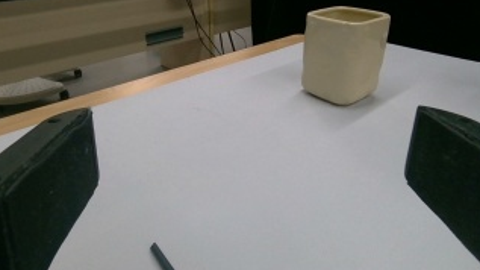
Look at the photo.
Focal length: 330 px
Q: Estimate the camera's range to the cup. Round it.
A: 15 in
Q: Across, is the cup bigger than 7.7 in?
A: no
